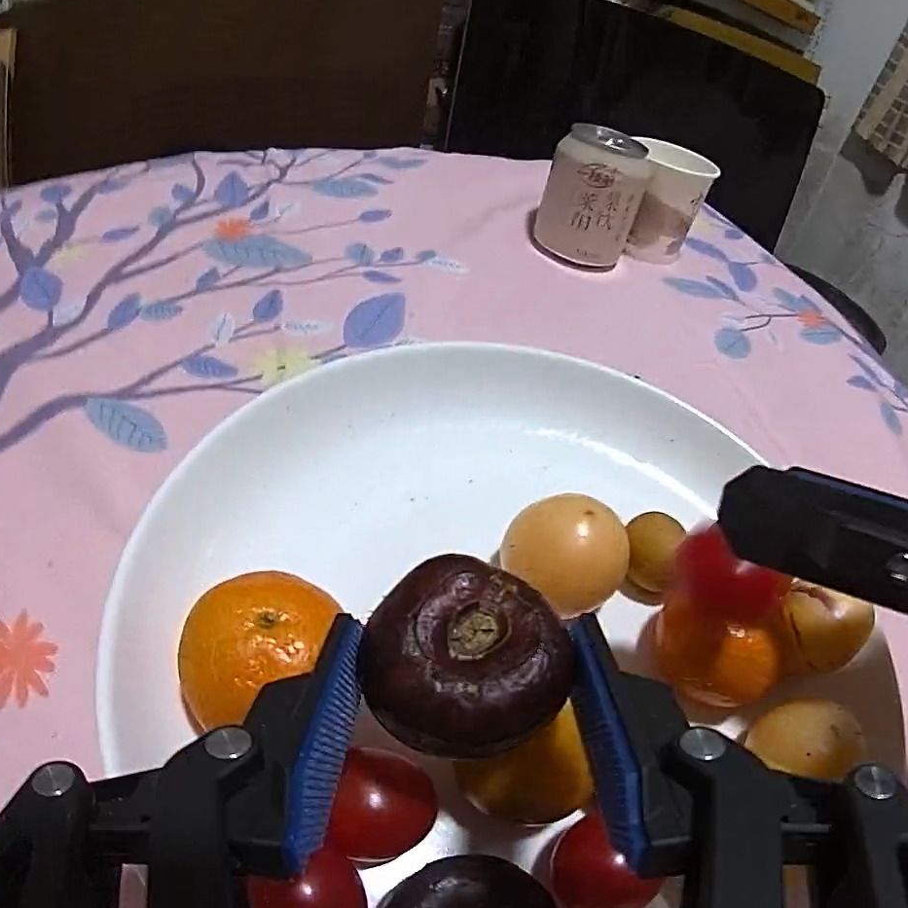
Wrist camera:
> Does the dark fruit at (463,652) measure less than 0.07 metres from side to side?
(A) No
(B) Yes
B
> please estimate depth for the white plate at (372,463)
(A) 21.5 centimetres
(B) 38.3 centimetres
A
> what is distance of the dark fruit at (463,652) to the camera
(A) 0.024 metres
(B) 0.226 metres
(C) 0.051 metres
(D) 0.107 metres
D
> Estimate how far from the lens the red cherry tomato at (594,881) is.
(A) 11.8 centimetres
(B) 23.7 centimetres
A
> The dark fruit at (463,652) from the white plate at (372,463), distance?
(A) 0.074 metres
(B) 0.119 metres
B
